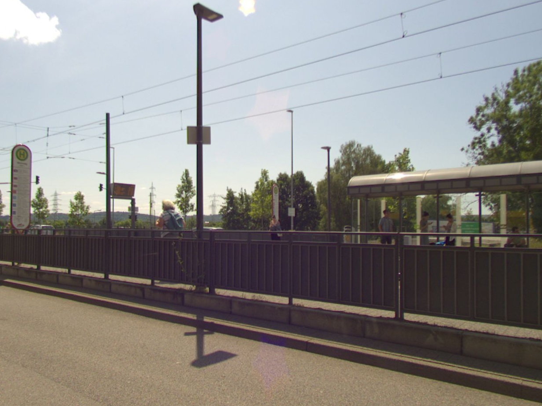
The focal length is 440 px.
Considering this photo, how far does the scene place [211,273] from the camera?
21.8 feet

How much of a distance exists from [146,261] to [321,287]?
11.3 ft

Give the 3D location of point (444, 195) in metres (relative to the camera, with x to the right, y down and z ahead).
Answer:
(6.33, -0.25, 17.22)

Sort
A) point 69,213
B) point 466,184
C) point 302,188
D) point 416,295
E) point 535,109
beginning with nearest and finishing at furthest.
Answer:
1. point 416,295
2. point 466,184
3. point 535,109
4. point 69,213
5. point 302,188

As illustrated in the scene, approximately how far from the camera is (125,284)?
8100 millimetres

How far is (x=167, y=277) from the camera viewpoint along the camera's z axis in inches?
285

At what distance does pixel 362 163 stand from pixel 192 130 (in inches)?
2416

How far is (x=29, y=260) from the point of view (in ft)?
33.2

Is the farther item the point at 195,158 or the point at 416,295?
the point at 195,158

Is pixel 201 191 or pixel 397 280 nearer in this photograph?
pixel 397 280

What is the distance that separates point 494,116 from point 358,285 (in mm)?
47095

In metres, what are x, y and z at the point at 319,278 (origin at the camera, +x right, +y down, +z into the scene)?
(0.59, 0.92, 5.62)

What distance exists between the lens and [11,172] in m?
11.0

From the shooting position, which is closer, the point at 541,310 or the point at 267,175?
the point at 541,310

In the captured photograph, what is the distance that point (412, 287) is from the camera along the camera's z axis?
16.2 feet

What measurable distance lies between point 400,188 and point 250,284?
11.2m

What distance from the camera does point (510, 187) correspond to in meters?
14.4

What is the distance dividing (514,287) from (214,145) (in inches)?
187

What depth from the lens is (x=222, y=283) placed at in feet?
21.5

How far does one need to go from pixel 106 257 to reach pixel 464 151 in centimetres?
4438

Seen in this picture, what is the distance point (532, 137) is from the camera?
43.0 metres

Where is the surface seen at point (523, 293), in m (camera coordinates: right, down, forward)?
(2.33, 0.83, 4.39)

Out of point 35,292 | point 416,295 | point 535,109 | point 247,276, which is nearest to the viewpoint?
point 416,295
